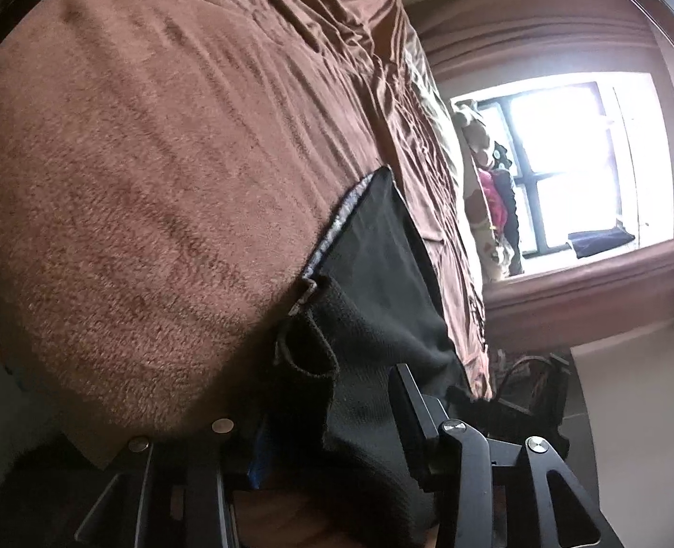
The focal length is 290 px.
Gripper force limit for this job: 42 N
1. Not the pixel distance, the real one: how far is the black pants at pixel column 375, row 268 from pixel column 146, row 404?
About 19.4 cm.
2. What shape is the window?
The window is rectangular, with bars dividing it into panes.
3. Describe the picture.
A tilted view of a bedroom shows a brownish-pink plush cover on a bed, a dark garment lying on it near black gripper parts, and a bright window with items on its sill.
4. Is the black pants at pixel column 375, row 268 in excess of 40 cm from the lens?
No.
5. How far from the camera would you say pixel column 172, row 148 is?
About 9.2 cm.
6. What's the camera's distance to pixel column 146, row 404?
About 6.5 cm.
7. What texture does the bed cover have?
Soft and fuzzy, like plush
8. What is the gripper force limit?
42 N
